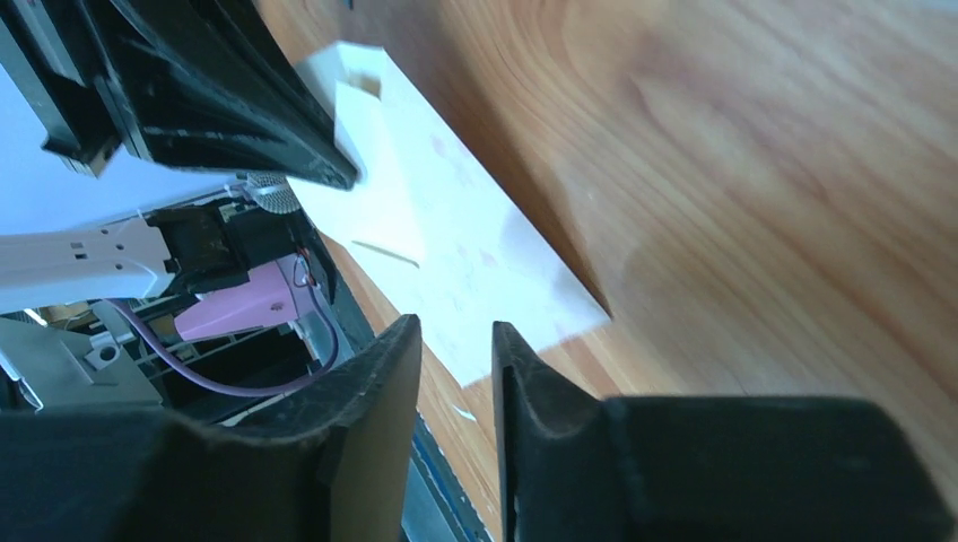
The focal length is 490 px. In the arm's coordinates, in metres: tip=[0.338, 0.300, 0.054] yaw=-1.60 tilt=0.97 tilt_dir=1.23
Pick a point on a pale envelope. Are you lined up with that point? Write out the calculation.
Pale envelope: at (453, 254)
Going straight down, the gripper lands at: (550, 281)
Offset right in the image ~ -0.060 m
Offset up in the image ~ -0.021 m, ignoring height (the point only appears above the landing spot because of the viewpoint)
Image right, in the arm's axes = (cos(yaw), sin(yaw)) = (cos(-1.60), sin(-1.60)) = (-0.029, -1.000)
Image up, in the arm's axes = (-sin(yaw), cos(yaw)) = (1.000, -0.029)
Move = offset right * image right + offset up * image up = -0.060 * (-0.029, -1.000) + (-0.021) * (1.000, -0.029) = (-0.019, 0.061) m
Goal = tip + move = (0.338, 0.300) + (-0.019, 0.061) = (0.319, 0.361) m
Distance to move = sqrt((-0.019)**2 + 0.061**2) = 0.064 m
Lined up (within 0.02 m)? 0.064 >= 0.02, so no
